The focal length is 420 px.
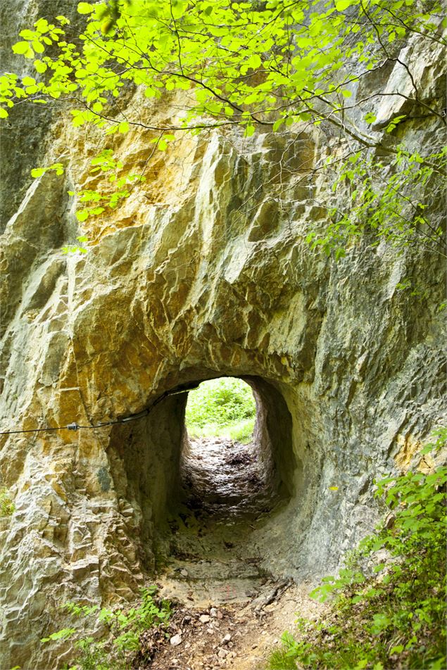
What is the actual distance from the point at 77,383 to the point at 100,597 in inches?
96.6

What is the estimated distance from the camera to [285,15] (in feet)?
10.0

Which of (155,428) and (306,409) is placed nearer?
(306,409)

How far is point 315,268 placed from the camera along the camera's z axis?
4.64m

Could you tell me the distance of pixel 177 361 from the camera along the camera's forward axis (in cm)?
575

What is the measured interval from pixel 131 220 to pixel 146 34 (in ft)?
8.65

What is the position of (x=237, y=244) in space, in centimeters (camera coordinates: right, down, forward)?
(17, -107, 496)

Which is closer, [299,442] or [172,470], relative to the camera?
[299,442]

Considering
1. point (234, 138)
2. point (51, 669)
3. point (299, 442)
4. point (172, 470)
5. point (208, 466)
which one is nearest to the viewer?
point (51, 669)

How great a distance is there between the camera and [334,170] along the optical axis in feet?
15.3

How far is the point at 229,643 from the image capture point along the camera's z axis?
440cm

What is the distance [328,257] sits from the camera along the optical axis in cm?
455

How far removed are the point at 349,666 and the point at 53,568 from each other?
318 centimetres

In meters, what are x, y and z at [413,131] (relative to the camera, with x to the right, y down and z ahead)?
(1.83, -1.96, 4.02)

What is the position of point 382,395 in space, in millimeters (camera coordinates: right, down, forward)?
(1584, 606, 4160)

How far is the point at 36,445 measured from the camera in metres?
5.31

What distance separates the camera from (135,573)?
503 cm

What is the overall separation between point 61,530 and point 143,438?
190 centimetres

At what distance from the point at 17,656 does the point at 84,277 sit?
4.12 metres

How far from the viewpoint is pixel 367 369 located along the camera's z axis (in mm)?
4266

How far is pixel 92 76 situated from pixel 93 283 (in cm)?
254

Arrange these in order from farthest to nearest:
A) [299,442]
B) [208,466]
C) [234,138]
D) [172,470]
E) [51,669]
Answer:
1. [208,466]
2. [172,470]
3. [299,442]
4. [234,138]
5. [51,669]

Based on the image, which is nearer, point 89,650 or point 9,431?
point 89,650
